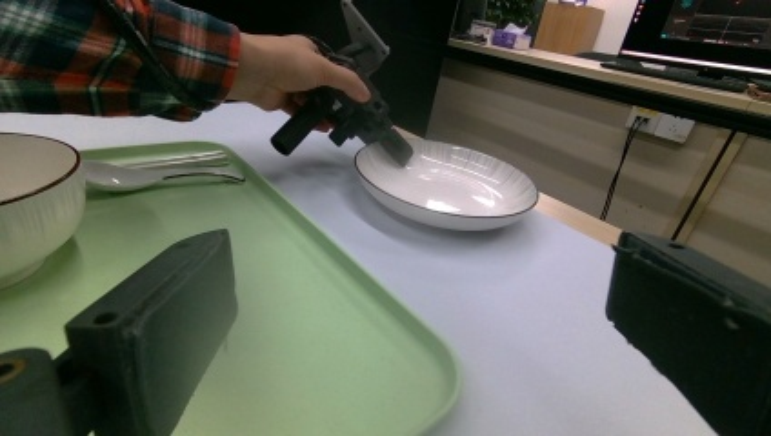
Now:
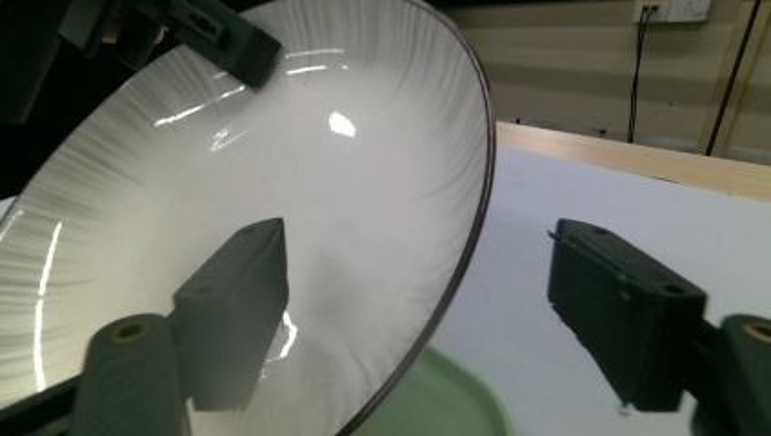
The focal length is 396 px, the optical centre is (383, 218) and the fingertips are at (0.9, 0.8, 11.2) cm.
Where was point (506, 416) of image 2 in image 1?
[458, 374]
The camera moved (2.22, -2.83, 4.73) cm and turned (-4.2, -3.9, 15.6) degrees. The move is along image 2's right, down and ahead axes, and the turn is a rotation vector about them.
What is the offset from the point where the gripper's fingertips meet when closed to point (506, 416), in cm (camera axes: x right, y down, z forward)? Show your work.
Same point in image 1: (458, 374)
Lens distortion: small
Without the rotation = (458, 374) rotated by (4.2, 3.9, -15.6) degrees = (519, 315)
Shift in y = 315 - 416 = -101 px
Pixels from centre = 315 - 218 = 97 px
Depth = (focal length · move down - pixels from centre · move ahead) / shift = (396 · (-2.83) - 97 · 4.73) / (-101) = (-1120.68 - 458.81) / (-101) = -1579.49 / (-101) = 15.6 cm
Right of the camera = (x - centre x) · depth / focal length = (506 - 383) · 15.6 / 396 = 4.8 cm
Down from the camera = (y - centre y) · depth / focal length = (416 - 218) · 15.6 / 396 = 7.8 cm
Offset = (right, down, depth) - fingertips = (4.8, 7.8, 15.6) - (0.9, 0.8, 11.2) = (3.9, 7.0, 4.4) cm
Between the fingers? no
